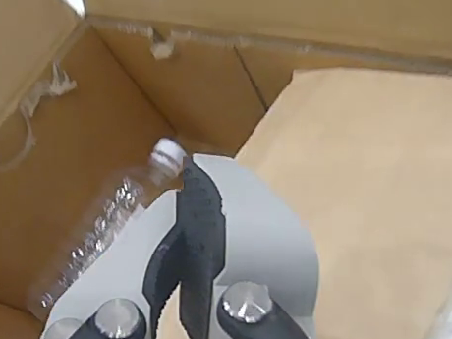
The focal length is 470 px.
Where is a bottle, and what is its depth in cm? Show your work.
Location: (139, 185)
Edges: (28, 306), (177, 144)
Span in the image = sqrt((177 - 28)**2 + (306 - 144)**2) = 220 px
Actual span ~ 18.6 cm
Depth = focal length * actual span / span in the image = 470 * 18.6 / 220 = 39.7 cm
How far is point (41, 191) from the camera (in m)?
0.381
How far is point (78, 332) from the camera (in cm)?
8.5
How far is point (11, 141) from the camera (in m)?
0.354
